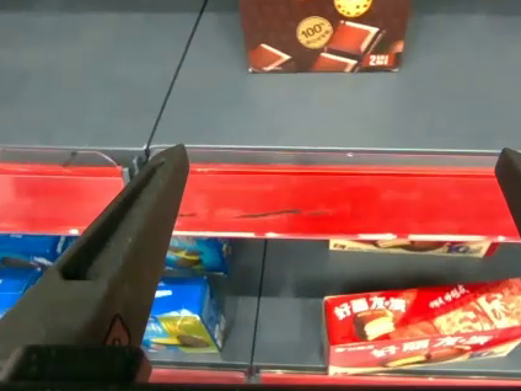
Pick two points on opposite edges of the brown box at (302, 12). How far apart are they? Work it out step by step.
Physical size ≈ 8.9 cm
Edges: (240, 12), (411, 12)
Size in pixels = 411 - 240 = 171 px
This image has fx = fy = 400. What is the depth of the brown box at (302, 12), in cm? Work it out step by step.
Distance from the camera = focal length * physical size / size in pixels = 400 * 8.9 / 171 = 20.8 cm
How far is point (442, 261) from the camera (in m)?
0.559
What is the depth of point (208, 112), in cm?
21.7
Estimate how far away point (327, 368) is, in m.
0.462
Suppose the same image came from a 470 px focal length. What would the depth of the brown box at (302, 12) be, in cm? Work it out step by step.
Distance from the camera = focal length * physical size / size in pixels = 470 * 8.9 / 171 = 24.5 cm
